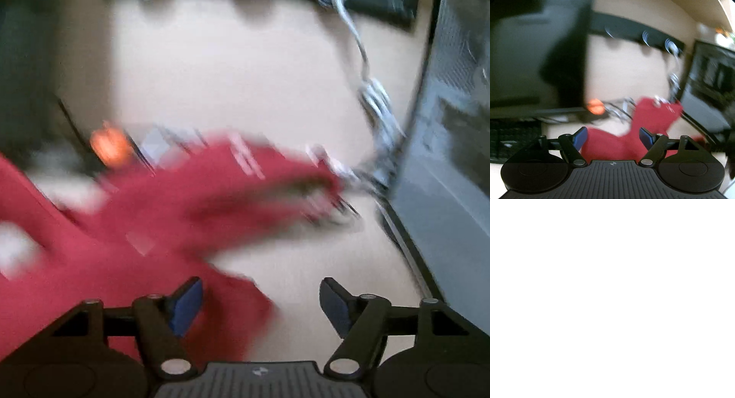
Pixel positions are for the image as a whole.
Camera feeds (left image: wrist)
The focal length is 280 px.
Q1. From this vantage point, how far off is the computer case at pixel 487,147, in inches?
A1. The camera is 7.9 inches from the computer case at pixel 487,147.

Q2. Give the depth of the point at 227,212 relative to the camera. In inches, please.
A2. The camera is 11.4 inches from the point at 227,212.

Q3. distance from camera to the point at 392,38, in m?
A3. Somewhere near 0.344 metres.

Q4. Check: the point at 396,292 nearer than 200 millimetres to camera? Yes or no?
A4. no

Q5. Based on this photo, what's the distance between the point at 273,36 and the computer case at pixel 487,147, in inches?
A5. Roughly 12.6 inches.

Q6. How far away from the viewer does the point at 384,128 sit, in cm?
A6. It's about 39.5 centimetres away.

